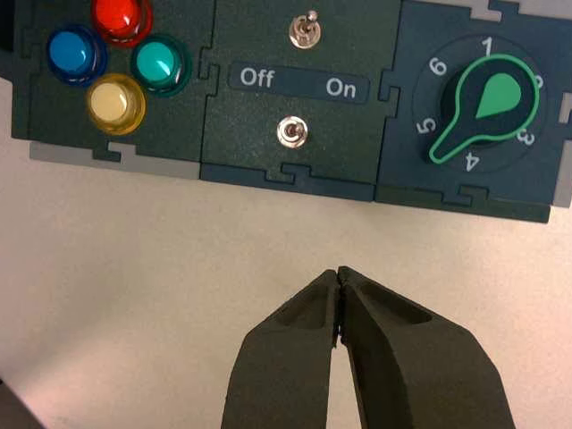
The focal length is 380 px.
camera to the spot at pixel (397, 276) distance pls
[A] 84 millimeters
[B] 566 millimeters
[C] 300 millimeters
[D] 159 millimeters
[C]
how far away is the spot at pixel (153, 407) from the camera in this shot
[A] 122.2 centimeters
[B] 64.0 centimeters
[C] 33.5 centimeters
[C]
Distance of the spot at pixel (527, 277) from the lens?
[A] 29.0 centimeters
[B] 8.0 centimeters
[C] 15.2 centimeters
[A]
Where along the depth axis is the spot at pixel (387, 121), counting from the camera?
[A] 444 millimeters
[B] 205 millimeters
[B]
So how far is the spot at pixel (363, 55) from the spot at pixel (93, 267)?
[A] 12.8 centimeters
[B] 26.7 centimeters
[B]
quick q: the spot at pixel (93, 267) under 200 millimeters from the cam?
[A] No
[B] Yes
[A]
